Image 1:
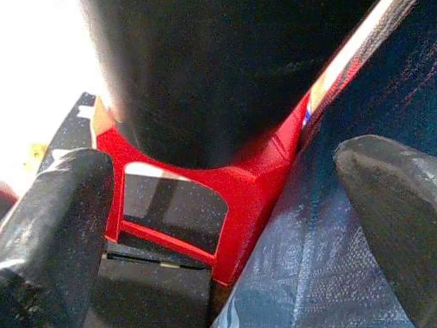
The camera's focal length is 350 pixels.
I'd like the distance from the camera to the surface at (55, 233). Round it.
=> In this image, the depth of the surface at (55, 233) is roughly 6 cm.
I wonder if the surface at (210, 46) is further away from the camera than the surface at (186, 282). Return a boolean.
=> False
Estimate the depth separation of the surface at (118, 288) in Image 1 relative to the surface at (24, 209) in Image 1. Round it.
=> Depth-wise, the surface at (118, 288) in Image 1 exceeds the surface at (24, 209) in Image 1 by 69 cm.
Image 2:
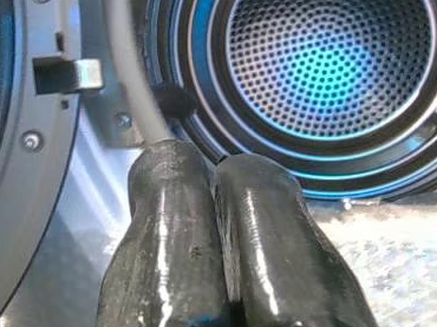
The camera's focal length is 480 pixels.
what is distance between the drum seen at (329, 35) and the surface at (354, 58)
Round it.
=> The distance separating the drum seen at (329, 35) and the surface at (354, 58) is roughly 5 cm.
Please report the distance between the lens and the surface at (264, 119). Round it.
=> The camera is separated from the surface at (264, 119) by 80 cm.
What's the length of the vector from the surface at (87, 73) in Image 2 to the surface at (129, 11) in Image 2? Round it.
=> The vector from the surface at (87, 73) in Image 2 to the surface at (129, 11) in Image 2 has a length of 6 cm.
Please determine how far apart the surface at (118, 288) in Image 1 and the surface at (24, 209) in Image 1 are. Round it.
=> In the real scene, the surface at (118, 288) in Image 1 and the surface at (24, 209) in Image 1 are separated by 76 cm, point to point.
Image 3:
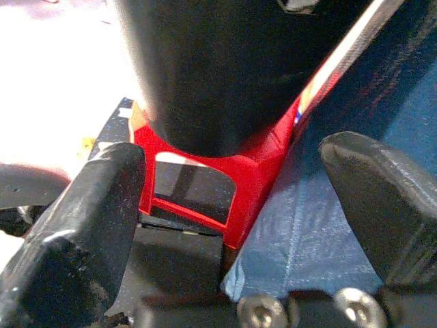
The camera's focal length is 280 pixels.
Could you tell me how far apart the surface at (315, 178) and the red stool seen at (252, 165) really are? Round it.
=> From the surface at (315, 178) to the red stool seen at (252, 165) it is 15 cm.
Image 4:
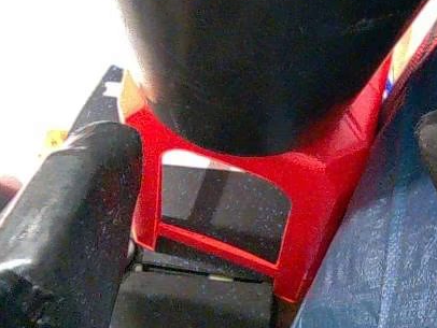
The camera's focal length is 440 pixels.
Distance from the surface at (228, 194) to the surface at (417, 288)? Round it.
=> The 3D distance between the surface at (417, 288) and the surface at (228, 194) comes to 65 cm.
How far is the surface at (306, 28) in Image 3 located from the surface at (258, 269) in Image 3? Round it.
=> distance from the surface at (306, 28) in Image 3 to the surface at (258, 269) in Image 3 is roughly 26 cm
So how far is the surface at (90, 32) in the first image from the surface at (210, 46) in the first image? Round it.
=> A straight line from the surface at (90, 32) in the first image to the surface at (210, 46) in the first image would be 10 cm long.
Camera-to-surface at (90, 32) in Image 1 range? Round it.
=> The distance from the camera to the surface at (90, 32) in Image 1 comes out to 26 cm.
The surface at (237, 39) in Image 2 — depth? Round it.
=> The surface at (237, 39) in Image 2 appears at a camera distance of 80 cm.
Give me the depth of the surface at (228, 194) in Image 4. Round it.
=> The surface at (228, 194) in Image 4 sits 85 cm from the camera.
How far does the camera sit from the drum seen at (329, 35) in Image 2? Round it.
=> The drum seen at (329, 35) in Image 2 appears at a camera distance of 78 cm.
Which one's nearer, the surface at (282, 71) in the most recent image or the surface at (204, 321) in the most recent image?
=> Weighing the surface at (282, 71) in the most recent image against the surface at (204, 321) in the most recent image for camera distance, the nearer is the surface at (282, 71) in the most recent image.
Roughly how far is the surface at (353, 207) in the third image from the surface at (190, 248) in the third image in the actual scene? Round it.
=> A string stretched from the surface at (353, 207) in the third image to the surface at (190, 248) in the third image would measure 74 cm.
